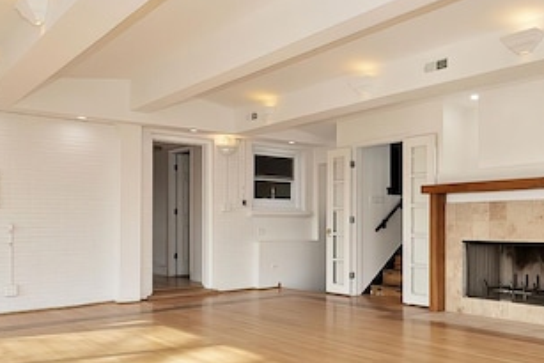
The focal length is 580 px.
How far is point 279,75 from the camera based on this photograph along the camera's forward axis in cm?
728

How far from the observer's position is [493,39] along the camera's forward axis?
5427 mm

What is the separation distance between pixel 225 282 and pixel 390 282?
8.68ft

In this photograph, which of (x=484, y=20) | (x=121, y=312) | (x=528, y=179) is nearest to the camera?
(x=484, y=20)

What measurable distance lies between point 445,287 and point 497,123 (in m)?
2.14

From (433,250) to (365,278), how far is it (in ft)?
5.92

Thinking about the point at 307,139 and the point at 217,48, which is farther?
the point at 307,139

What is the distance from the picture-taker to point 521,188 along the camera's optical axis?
6.34 metres

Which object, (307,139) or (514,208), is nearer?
(514,208)

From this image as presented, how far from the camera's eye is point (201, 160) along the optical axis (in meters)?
10.2

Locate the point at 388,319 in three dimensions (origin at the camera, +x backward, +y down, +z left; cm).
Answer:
(-658, 161, -137)

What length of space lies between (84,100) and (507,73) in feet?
17.0

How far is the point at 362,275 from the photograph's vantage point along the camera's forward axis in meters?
8.76

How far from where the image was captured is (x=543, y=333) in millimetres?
5592

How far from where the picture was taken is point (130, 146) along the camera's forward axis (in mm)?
8457

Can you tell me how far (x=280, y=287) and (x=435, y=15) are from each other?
19.2ft

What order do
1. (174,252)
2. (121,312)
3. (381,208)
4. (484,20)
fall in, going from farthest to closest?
(174,252) > (381,208) > (121,312) > (484,20)

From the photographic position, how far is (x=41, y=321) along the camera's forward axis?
6.81 meters

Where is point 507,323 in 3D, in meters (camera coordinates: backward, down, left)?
(-6.25, 1.60, -2.67)

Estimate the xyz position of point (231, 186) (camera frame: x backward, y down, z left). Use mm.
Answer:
(-9546, 111, 626)

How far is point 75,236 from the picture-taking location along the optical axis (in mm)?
8032

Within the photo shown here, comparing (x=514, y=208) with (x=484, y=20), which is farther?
(x=514, y=208)

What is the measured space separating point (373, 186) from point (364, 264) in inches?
47.7
